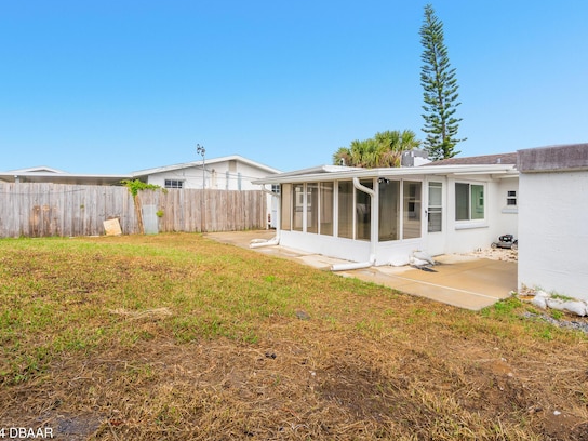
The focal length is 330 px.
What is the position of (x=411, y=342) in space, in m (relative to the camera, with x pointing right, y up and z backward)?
(1.27, -1.32, -3.52)

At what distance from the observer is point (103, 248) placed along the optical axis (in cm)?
857

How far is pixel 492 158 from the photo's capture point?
12.8 meters

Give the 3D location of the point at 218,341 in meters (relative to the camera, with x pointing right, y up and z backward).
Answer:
(-0.77, -1.25, -3.47)

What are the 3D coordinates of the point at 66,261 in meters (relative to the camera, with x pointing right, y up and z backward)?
(-4.23, -0.76, -6.41)

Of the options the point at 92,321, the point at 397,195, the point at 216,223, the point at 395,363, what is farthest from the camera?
the point at 216,223

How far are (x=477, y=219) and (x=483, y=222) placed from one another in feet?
1.10

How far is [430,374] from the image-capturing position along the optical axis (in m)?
2.82

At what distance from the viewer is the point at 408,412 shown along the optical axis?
2296 millimetres

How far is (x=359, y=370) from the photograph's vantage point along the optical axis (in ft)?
9.53

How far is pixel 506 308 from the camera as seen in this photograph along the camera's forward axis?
480 cm

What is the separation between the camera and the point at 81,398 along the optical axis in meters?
2.42

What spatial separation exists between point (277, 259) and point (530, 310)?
215 inches

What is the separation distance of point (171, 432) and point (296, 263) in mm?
6324

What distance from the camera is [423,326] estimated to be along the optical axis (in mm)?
4030

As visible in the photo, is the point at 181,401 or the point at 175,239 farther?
the point at 175,239

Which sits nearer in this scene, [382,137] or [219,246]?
[219,246]

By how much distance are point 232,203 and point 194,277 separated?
36.8 feet

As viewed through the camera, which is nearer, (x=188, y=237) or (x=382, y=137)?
(x=188, y=237)

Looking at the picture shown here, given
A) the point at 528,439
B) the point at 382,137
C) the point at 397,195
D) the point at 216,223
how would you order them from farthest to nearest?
the point at 382,137 → the point at 216,223 → the point at 397,195 → the point at 528,439

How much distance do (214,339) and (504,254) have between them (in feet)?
30.8

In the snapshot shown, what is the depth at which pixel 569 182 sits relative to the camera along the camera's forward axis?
4.89 metres

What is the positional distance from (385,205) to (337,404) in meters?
6.36
